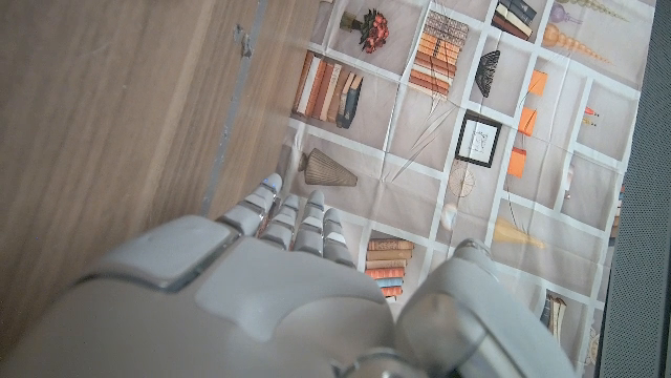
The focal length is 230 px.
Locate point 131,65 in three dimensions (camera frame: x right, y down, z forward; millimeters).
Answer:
(-106, -62, 119)

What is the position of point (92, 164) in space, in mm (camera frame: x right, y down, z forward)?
(-117, -14, 111)

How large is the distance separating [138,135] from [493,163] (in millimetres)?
656

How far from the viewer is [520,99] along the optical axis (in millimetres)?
578

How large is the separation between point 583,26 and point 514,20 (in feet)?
0.621

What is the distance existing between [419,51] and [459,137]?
0.692 feet

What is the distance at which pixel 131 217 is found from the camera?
14.2 cm

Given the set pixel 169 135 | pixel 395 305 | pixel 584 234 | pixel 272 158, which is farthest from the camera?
pixel 584 234

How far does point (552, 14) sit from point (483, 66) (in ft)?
0.746

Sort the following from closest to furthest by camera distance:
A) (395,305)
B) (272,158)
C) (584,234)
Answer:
(272,158)
(395,305)
(584,234)

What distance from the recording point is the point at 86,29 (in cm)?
9.5

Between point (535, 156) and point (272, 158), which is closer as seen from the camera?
point (272, 158)

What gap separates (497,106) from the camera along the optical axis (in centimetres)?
57.2

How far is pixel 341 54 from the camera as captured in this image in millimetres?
541

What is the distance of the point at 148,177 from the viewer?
0.483 ft

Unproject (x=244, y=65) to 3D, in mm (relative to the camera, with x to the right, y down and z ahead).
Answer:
(-98, -125, 241)

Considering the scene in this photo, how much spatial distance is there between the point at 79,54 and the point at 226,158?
15.8 centimetres

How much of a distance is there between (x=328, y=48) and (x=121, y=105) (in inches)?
20.01

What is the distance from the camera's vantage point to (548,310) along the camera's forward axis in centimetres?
57.6

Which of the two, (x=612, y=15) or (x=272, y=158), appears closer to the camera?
(x=272, y=158)

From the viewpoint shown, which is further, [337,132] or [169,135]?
[337,132]

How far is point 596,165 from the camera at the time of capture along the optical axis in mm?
593

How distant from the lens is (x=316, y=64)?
0.534 metres
